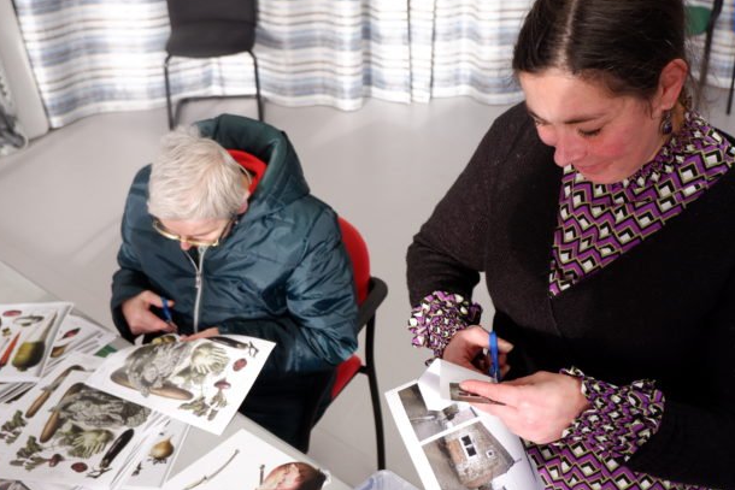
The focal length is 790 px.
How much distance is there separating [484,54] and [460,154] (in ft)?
2.42

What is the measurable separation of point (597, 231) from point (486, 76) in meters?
3.49

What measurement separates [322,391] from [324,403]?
4.9 inches

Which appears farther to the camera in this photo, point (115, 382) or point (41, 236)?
point (41, 236)

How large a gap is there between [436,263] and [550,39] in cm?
61

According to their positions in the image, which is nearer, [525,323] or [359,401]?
[525,323]

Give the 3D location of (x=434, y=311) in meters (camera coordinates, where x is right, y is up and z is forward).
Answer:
(0.13, -0.13, 1.55)

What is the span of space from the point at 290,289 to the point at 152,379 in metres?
0.43

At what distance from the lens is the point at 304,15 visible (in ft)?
14.9

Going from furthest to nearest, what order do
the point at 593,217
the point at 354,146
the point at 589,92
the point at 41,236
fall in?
the point at 354,146, the point at 41,236, the point at 593,217, the point at 589,92

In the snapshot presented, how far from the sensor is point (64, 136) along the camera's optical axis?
14.8 feet

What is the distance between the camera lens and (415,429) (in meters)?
1.39

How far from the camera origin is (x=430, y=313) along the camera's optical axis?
1551mm

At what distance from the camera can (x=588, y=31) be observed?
1.10m

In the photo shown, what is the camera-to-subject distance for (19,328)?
6.15ft

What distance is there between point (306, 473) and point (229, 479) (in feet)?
0.48

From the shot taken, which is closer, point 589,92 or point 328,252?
point 589,92

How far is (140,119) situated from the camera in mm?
4687

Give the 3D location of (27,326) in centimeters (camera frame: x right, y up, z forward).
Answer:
(-80, -19, 187)

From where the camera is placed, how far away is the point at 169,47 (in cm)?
416

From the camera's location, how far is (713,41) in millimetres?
4607

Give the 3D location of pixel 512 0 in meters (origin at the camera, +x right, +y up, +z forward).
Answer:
(0.81, 1.36, 4.43)

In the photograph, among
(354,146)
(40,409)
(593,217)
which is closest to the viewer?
(593,217)
